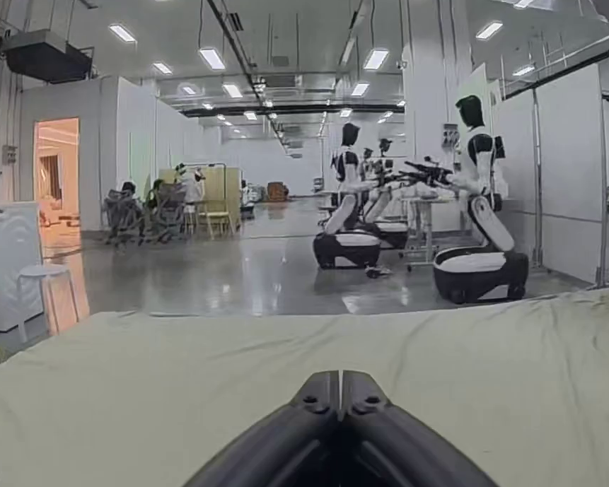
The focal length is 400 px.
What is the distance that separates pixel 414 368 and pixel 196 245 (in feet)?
20.31

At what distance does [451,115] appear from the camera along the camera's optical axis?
6182 millimetres

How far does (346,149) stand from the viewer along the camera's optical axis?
4291 millimetres

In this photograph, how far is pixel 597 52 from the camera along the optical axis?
7.44 meters

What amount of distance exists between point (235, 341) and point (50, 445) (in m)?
0.61

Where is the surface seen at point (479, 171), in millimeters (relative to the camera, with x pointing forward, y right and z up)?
(2691, 1264, 511)

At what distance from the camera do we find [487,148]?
2.63 meters

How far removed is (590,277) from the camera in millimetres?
2718

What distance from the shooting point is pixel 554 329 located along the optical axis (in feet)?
3.22

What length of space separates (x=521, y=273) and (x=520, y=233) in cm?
136.4

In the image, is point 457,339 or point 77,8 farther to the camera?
point 77,8

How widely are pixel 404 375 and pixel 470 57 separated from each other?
676.0 cm

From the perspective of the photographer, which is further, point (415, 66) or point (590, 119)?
point (415, 66)

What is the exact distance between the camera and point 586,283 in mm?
2800

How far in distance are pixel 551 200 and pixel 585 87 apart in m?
1.14

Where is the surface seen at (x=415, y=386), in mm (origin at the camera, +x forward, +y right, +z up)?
(783, 224, -303)

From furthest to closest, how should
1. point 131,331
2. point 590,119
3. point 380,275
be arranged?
point 380,275
point 590,119
point 131,331

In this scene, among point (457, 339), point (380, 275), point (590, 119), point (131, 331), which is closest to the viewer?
point (457, 339)

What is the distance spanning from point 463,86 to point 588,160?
7.642 feet

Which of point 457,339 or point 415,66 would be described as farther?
point 415,66

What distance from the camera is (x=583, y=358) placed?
2.528ft

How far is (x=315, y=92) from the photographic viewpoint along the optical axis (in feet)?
29.59

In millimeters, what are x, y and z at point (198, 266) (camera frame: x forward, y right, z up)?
(4966, -1335, -306)
